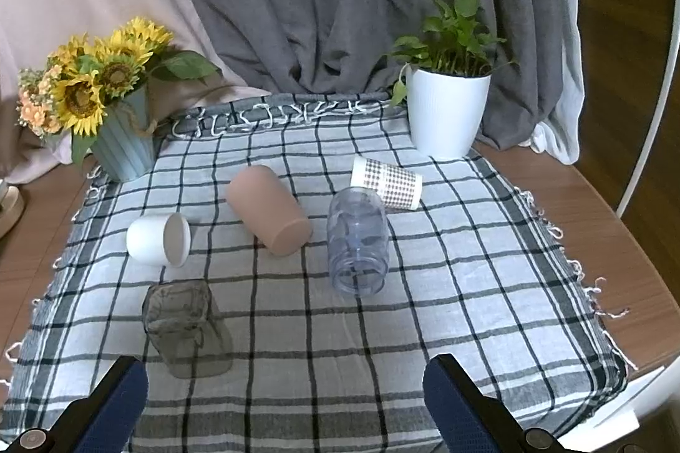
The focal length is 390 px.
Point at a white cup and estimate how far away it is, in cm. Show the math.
Pixel: (157, 239)
Edges: (158, 215), (158, 266)
Size in pixels = 266 - 215 = 51 px
Real size: about 6.3 cm
Distance from the camera = focal length * real size / size in pixels = 390 * 6.3 / 51 = 48.2 cm
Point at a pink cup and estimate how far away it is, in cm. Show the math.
Pixel: (269, 209)
Edges: (237, 173), (301, 247)
Size in pixels = sqrt((301 - 237)^2 + (247 - 173)^2) = 98 px
Real size: about 12.5 cm
Distance from the camera = focal length * real size / size in pixels = 390 * 12.5 / 98 = 49.7 cm
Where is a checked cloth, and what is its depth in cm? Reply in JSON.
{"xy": [435, 324], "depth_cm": 38.1}
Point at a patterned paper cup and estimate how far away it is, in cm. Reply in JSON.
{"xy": [386, 182], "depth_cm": 48.1}
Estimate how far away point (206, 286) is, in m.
0.34
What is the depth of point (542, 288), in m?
0.39
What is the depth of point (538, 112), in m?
0.55
